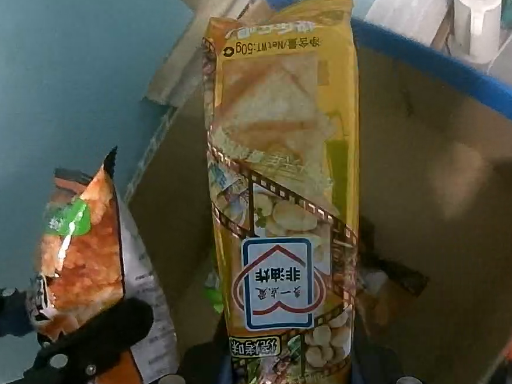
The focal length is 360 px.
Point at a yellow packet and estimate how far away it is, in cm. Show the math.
Location: (280, 83)
Opposite edges: (222, 286), (355, 278)
Apparent size = √((355 - 222)² + (286 - 278)²) = 133 px
True size ≈ 3.4 cm
Distance = focal length · true size / apparent size = 360 · 3.4 / 133 = 9.2 cm
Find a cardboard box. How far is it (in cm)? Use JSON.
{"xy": [477, 184], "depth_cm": 23.3}
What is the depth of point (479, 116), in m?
0.18
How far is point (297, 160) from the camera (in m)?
0.09
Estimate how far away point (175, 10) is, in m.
0.31
